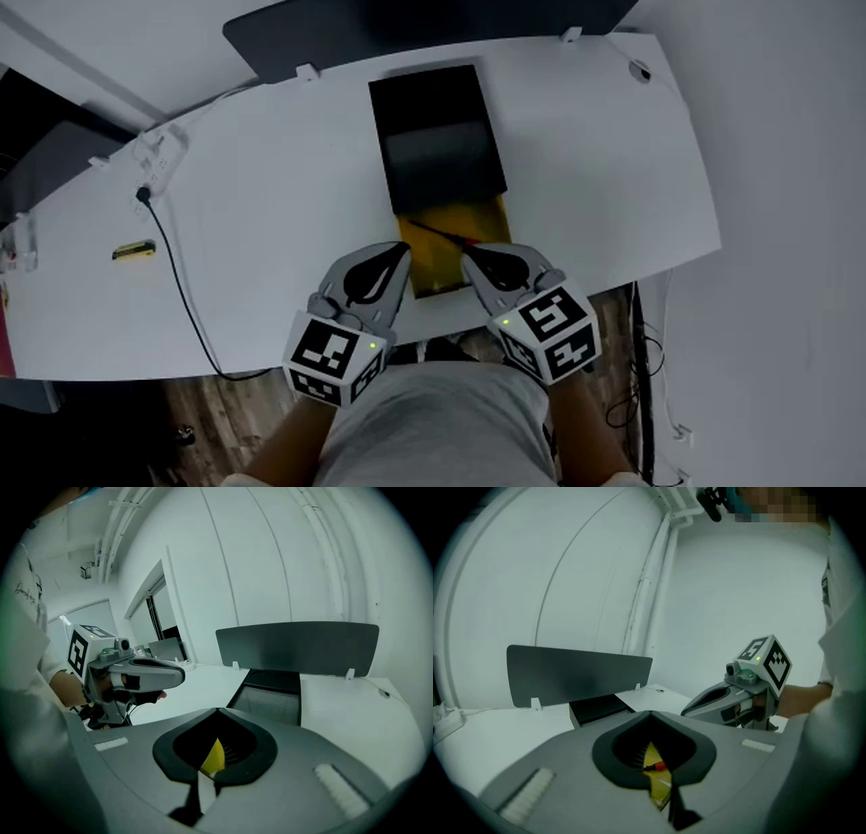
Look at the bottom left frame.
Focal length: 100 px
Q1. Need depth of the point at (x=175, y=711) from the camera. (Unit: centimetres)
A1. around 40.3 cm

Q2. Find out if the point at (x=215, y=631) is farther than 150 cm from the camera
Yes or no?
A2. no

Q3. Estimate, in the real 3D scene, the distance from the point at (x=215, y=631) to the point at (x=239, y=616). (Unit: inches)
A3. around 8.1 in

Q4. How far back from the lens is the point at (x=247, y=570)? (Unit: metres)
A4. around 0.440 m

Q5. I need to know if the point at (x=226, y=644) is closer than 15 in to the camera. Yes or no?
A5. no

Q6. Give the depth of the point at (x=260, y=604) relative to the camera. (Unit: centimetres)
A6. around 49.2 cm

